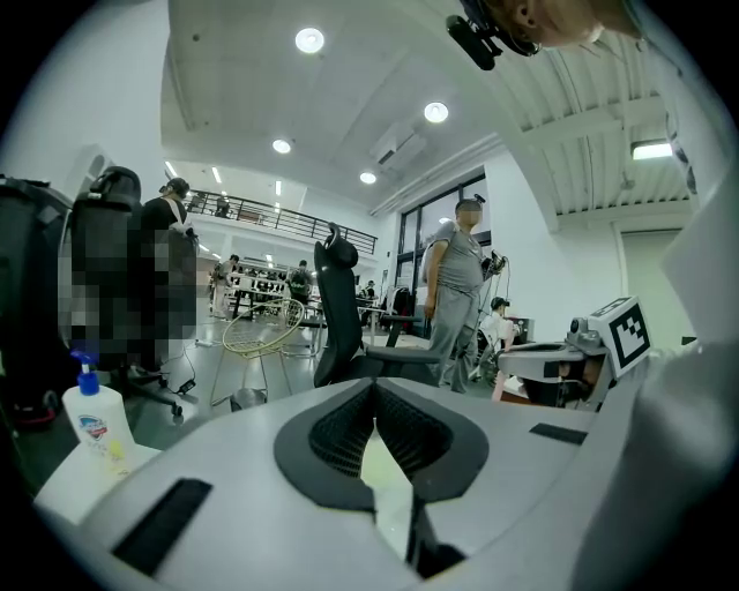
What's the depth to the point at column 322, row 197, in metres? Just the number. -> 5.90
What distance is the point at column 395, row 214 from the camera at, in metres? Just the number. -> 6.11
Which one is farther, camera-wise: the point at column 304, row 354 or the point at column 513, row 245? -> point at column 513, row 245
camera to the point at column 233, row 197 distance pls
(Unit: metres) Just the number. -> 4.18
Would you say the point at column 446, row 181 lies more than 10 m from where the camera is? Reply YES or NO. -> NO
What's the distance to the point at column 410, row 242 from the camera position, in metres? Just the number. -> 5.80
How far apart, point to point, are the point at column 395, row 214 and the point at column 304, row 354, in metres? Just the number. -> 5.80
